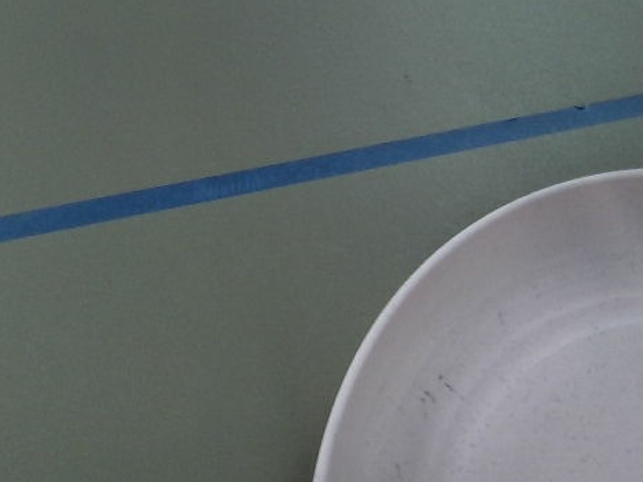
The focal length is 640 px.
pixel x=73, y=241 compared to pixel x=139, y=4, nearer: pixel x=73, y=241
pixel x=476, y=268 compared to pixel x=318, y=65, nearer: pixel x=476, y=268
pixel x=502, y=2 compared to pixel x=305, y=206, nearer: pixel x=305, y=206
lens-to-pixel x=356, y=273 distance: 214 millimetres
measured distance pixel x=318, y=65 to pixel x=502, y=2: 87 millimetres
